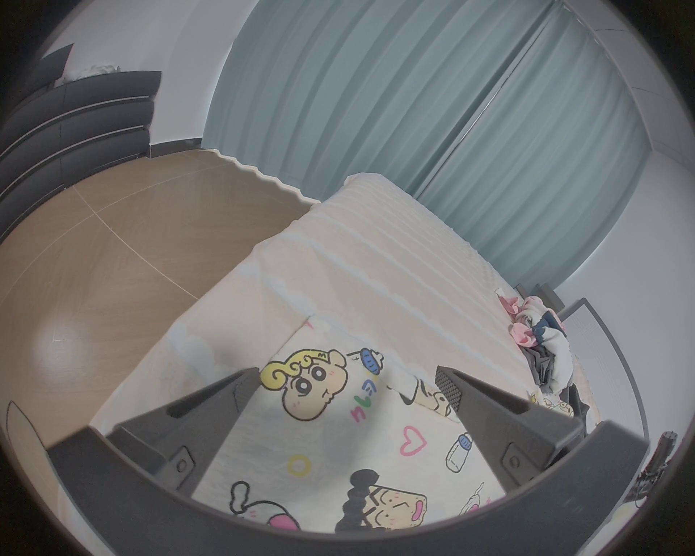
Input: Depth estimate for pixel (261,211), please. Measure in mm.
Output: about 926 millimeters
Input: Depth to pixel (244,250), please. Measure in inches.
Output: about 27.5 inches
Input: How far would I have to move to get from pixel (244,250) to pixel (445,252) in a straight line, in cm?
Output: about 71.4 centimeters
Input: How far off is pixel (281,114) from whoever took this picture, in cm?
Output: about 94.3 centimeters
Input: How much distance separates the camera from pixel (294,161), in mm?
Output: about 1146 millimeters
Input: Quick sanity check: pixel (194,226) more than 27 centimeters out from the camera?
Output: yes
